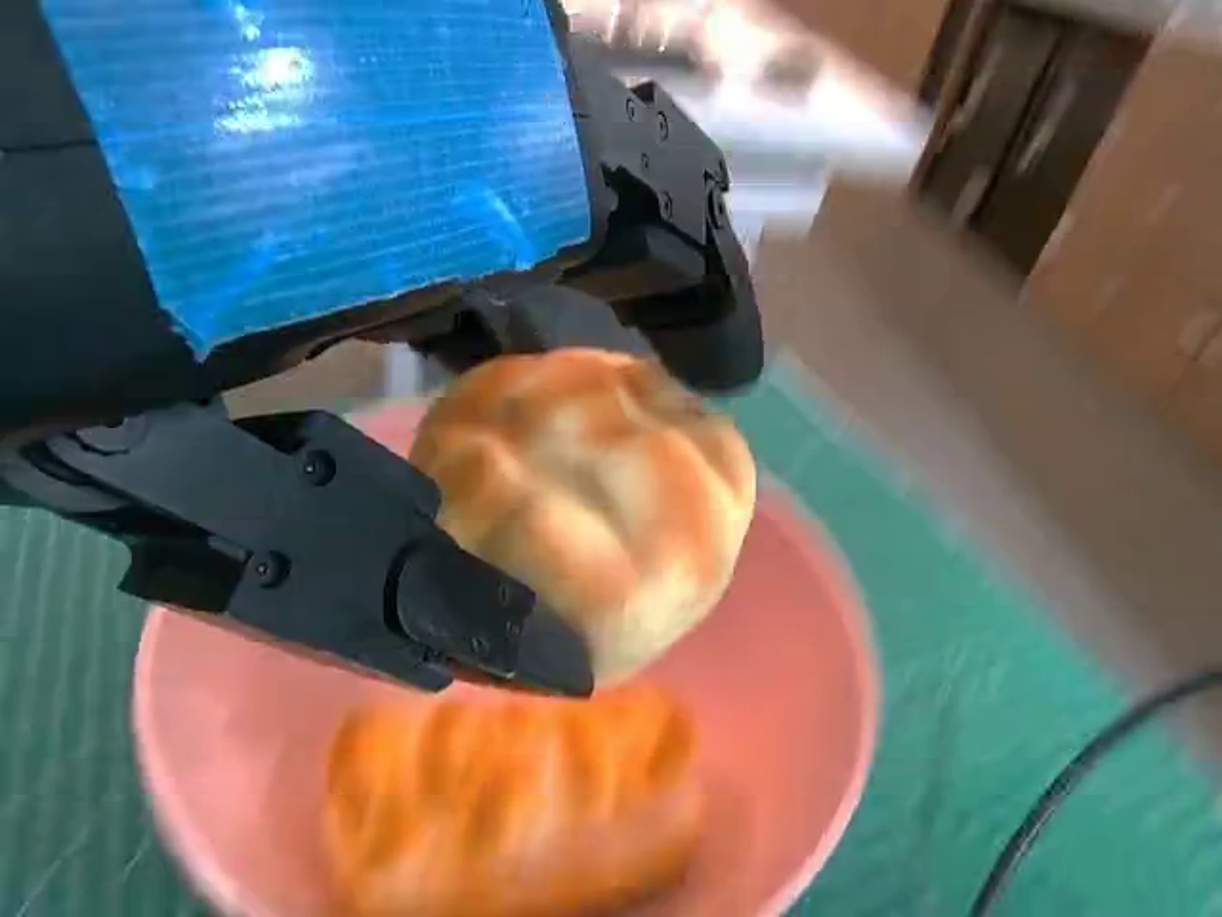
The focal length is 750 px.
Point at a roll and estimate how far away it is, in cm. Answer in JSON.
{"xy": [594, 501], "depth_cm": 13.5}
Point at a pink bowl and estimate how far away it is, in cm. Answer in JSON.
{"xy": [821, 709], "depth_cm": 21.0}
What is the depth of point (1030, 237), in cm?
235.4
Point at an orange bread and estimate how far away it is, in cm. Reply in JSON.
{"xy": [506, 805], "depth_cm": 19.0}
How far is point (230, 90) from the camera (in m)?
0.05
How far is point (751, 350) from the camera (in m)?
0.16
